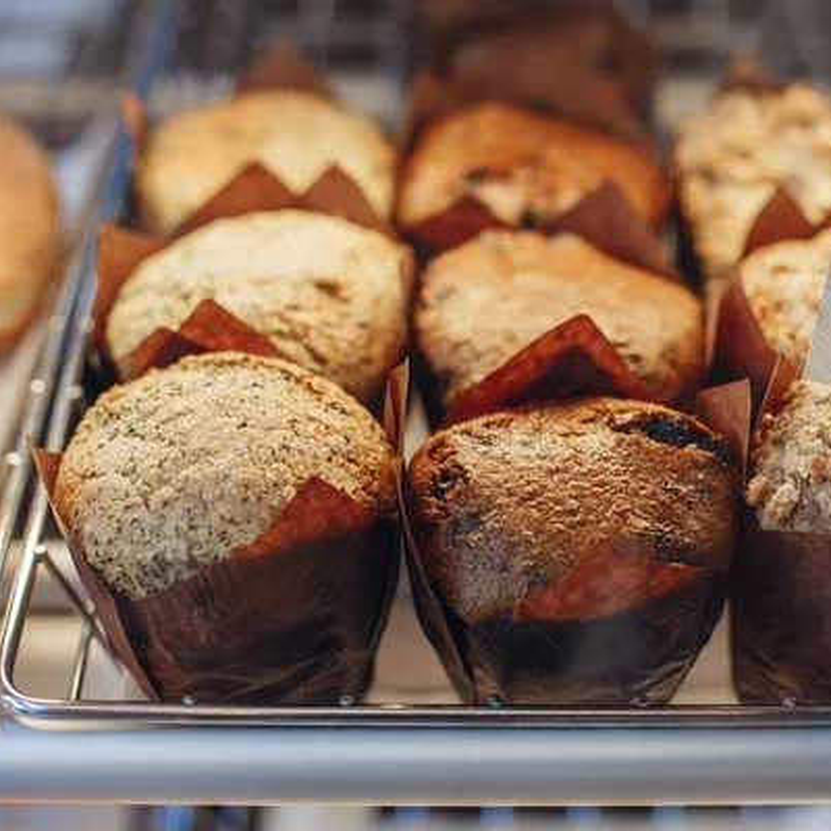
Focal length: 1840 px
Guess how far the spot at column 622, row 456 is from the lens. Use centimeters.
44.2 cm
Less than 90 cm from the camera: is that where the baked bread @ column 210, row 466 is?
yep
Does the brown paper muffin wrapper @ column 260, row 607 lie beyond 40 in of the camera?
nope
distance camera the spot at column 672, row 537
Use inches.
16.9 in
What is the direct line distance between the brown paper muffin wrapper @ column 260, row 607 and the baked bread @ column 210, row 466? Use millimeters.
35 mm
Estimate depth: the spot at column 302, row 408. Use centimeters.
44.6 cm
